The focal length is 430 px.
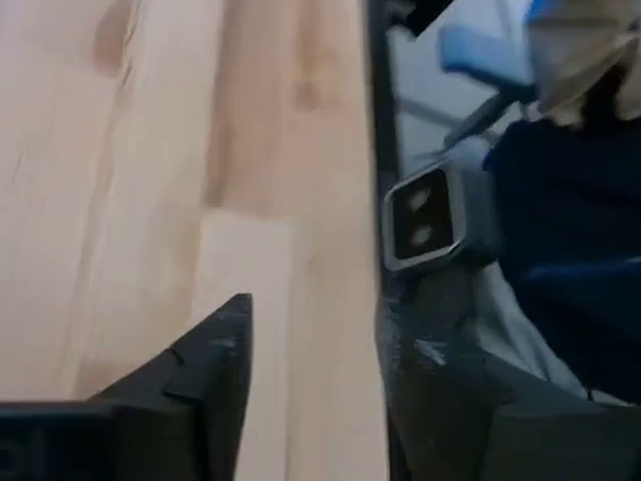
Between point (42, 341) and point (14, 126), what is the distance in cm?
9.3

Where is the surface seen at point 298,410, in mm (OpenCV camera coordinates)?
(-10, 76, 193)

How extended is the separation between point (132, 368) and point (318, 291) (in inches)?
3.76

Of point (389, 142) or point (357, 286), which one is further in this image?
point (389, 142)

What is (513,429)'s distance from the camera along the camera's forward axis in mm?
57

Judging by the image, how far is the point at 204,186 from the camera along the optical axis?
20.9 cm

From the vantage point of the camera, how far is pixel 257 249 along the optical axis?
211 millimetres

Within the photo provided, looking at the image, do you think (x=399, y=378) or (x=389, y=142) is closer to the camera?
(x=399, y=378)

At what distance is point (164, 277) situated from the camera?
0.183 m

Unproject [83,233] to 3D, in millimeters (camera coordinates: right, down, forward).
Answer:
(-99, -3, 172)

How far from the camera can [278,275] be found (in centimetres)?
21.2

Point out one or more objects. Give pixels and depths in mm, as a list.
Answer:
- black frame rail [378,161]: 279 mm

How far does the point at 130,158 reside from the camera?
19.4cm

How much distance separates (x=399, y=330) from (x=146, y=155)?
0.515 ft

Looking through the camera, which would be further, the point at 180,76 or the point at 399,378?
the point at 180,76

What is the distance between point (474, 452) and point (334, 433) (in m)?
0.144

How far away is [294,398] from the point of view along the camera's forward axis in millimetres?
194

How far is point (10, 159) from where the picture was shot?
6.54 inches
